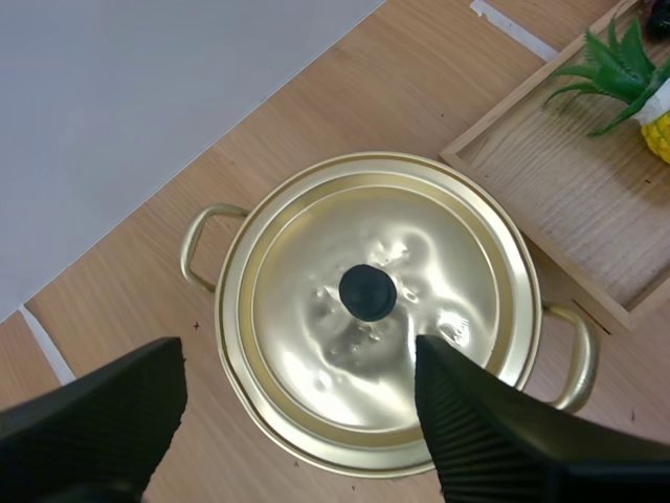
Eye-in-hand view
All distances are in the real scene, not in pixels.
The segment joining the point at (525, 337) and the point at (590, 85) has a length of 7.3 inches.
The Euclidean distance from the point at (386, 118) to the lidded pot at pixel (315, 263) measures 6.2 inches.
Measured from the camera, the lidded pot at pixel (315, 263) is 8.8 inches away.
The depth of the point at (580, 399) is 6.7 inches.
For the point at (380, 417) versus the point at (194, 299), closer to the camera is the point at (380, 417).
